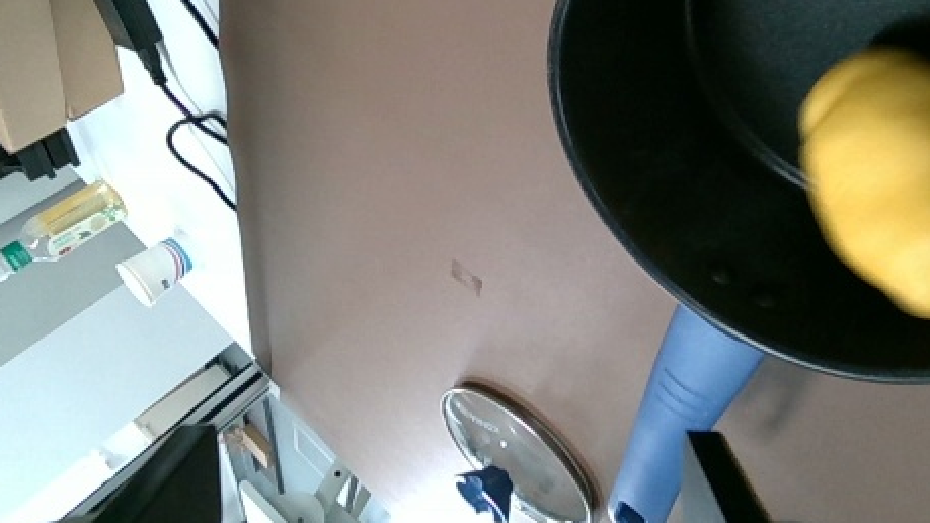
Question: In 3D, how far are the fingertips from the potato at (916, 197)?
Answer: 6.4 in

